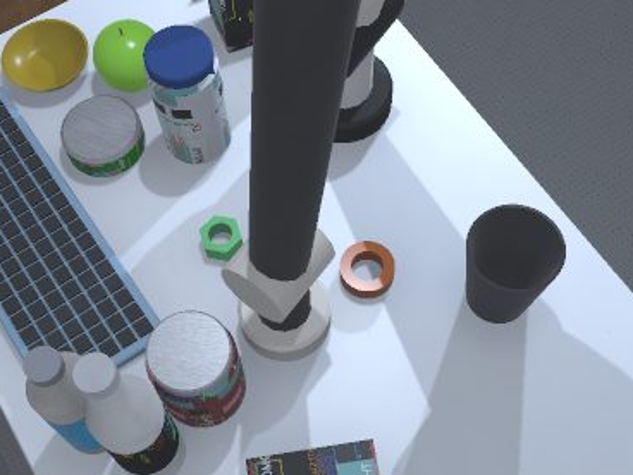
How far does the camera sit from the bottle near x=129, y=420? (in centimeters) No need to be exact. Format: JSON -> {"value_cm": 69}
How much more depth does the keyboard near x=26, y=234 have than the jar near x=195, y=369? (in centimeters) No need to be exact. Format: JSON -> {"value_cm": 17}
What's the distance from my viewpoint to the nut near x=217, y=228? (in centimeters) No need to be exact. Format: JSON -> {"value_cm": 94}
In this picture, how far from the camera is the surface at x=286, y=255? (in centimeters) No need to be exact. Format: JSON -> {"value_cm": 70}
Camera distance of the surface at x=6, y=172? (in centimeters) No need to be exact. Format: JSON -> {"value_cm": 97}
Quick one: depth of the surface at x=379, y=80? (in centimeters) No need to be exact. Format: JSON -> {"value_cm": 98}
